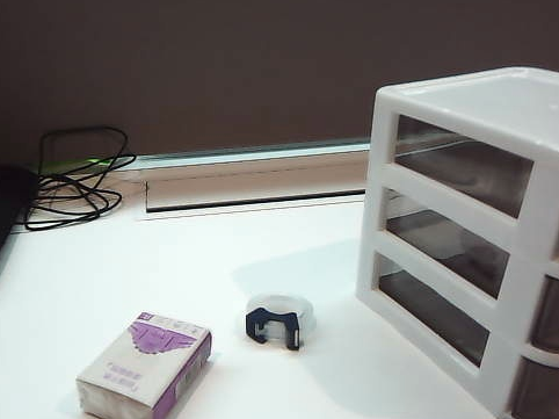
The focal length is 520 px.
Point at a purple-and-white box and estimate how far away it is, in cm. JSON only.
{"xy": [143, 373], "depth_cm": 30.8}
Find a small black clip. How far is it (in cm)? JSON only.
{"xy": [256, 319], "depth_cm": 36.7}
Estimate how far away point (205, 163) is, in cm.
69.2
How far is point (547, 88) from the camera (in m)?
0.326
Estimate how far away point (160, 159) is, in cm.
69.9
